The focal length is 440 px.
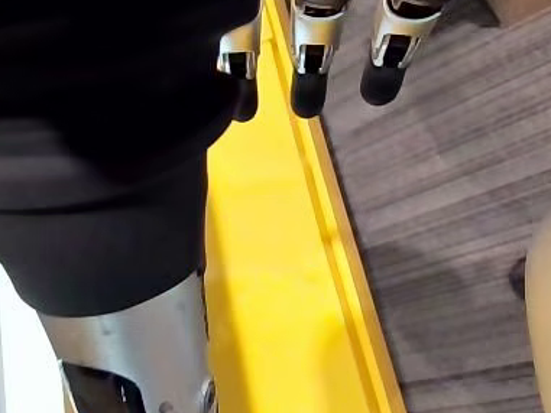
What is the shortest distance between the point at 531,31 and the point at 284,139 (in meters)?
0.364

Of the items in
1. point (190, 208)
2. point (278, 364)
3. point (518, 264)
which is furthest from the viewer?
point (518, 264)

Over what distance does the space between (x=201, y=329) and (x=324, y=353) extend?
37.0 cm

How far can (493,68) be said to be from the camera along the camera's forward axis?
1.974 feet

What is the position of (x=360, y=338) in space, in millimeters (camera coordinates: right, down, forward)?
(80, 125, 421)

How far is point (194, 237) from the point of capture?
0.061 meters

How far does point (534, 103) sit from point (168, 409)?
62.8 cm

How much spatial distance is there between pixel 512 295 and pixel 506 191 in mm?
127

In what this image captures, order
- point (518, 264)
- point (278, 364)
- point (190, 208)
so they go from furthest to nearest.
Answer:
1. point (518, 264)
2. point (278, 364)
3. point (190, 208)

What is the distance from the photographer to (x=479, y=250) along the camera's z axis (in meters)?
0.570

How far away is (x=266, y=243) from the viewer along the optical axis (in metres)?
0.459

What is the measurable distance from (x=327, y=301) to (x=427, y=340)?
22.6cm

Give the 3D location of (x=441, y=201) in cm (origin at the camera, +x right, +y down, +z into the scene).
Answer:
(21.9, -0.7, 60.1)

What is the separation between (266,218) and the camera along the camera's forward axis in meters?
0.465

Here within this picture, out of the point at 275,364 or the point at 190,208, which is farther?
the point at 275,364

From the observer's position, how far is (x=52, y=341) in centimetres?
5.9

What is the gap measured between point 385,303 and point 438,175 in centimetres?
18.8

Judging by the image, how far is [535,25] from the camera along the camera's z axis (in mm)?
588

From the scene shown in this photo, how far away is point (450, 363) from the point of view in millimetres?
561

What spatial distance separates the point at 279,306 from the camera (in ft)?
1.442

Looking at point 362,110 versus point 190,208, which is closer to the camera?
point 190,208

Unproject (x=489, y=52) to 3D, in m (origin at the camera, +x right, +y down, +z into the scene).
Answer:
(0.281, -0.204, 0.608)

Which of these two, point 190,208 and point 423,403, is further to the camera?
point 423,403
